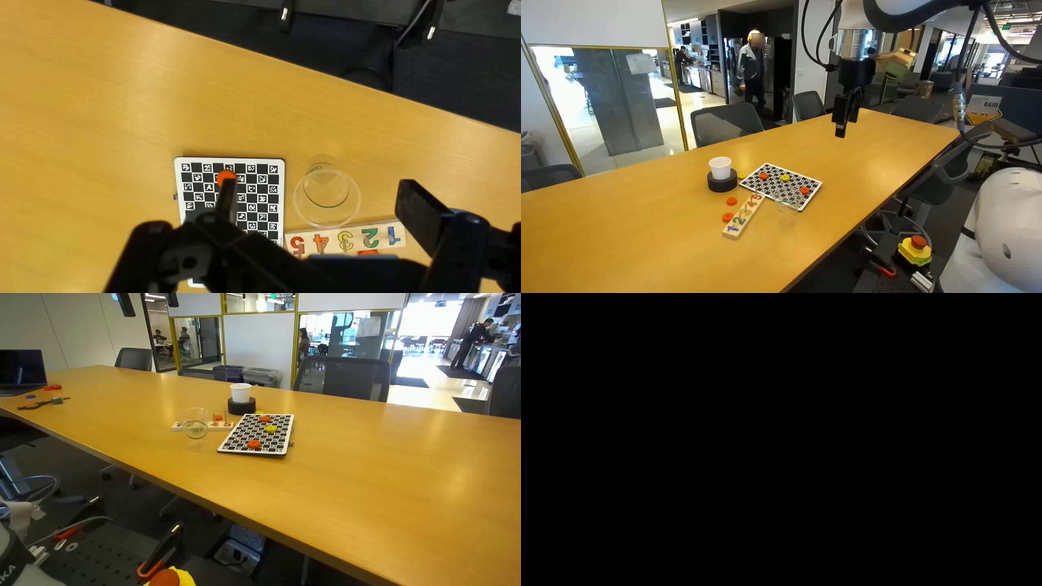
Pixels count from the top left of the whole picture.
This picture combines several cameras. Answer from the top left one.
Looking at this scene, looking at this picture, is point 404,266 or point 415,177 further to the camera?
point 415,177

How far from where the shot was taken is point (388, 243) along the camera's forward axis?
544 mm

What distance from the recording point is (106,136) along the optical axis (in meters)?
0.571

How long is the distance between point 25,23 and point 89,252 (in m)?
0.481

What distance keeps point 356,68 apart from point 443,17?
0.877 m

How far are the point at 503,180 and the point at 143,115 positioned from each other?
62.2 cm

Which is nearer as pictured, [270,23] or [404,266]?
[404,266]

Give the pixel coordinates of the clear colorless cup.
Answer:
[327, 199]

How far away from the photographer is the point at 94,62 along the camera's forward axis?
525 mm

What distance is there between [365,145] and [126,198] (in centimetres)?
47.5

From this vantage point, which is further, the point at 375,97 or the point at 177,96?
the point at 177,96

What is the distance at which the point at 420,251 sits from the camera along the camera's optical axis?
0.553 metres

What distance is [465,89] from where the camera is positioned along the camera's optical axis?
4.321 feet

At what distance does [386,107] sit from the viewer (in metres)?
0.476

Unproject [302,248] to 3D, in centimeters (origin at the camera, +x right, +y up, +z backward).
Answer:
(7.8, -19.4, -57.5)

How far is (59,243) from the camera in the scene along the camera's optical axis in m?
0.685

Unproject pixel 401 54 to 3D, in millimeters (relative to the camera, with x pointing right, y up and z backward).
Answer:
(611, 411, -1310)

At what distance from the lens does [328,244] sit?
1.848ft
